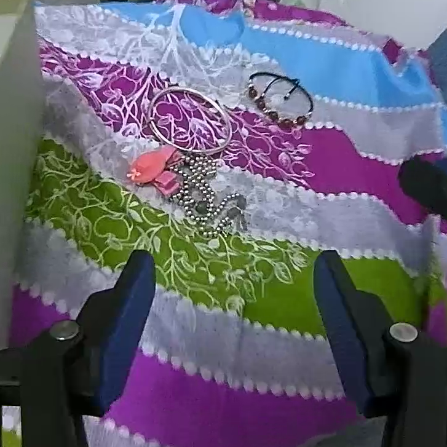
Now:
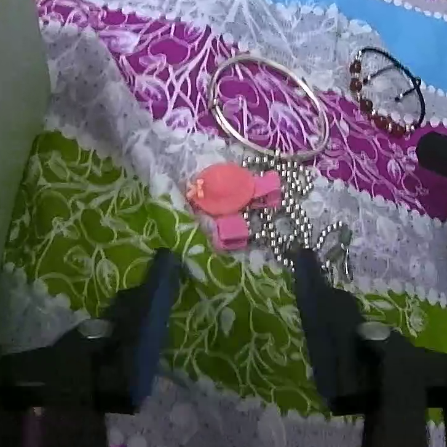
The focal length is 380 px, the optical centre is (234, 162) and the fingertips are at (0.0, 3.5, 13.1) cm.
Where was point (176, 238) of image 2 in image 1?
[124, 200]
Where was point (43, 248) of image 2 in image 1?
[49, 204]
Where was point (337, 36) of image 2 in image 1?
[243, 67]
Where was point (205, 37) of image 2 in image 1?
[146, 75]
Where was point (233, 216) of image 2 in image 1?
[162, 188]
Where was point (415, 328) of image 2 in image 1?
[299, 265]
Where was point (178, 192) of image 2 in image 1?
[125, 174]
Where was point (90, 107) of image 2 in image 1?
[69, 127]
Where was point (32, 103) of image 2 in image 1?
[36, 124]
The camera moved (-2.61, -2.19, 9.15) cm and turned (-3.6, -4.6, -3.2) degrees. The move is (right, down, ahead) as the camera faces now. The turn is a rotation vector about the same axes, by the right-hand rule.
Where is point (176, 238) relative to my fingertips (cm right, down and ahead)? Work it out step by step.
In image 1: (124, 200)
Lens distortion: small
Without the rotation = (124, 200) rotated by (3.6, 4.6, 3.2) degrees = (155, 170)
Parallax in y = 170 − 238 = -68 px
Pixels from centre = 170 − 162 = 8 px
Depth = (focal length × move down − pixels from centre × move ahead) ÷ parallax = (380 × (-2.19) − 8 × 9.15) ÷ (-68) = (-832.2 − 73.2) ÷ (-68) = -905.4 ÷ (-68) = 13.3 cm
Right of the camera ≈ -2.1 cm
Down from the camera ≈ 2.8 cm
Offset = (right, down, depth) − fingertips = (-2.1, 2.8, 13.3) − (0.0, 3.5, 13.1) = (-2.1, -0.7, 0.2) cm
Would the fingertips close on that exact spot? maybe
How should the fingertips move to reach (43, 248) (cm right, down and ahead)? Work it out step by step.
In image 1: (49, 204)
Lens distortion: noticeable, but triangulation still works here
Without the rotation = (49, 204) rotated by (3.6, 4.6, 3.2) degrees = (85, 170)
Parallax in y = 170 − 248 = -78 px
Pixels from centre = 170 − 162 = 8 px
Depth = (focal length × move down − pixels from centre × move ahead) ÷ parallax = (380 × (-2.19) − 8 × 9.15) ÷ (-78) = (-832.2 − 73.2) ÷ (-78) = -905.4 ÷ (-78) = 11.6 cm
Right of the camera ≈ -6.5 cm
Down from the camera ≈ 3.0 cm
Offset = (right, down, depth) − fingertips = (-6.5, 3.0, 11.6) − (0.0, 3.5, 13.1) = (-6.5, -0.5, -1.5) cm
Would the fingertips close on that exact spot? no
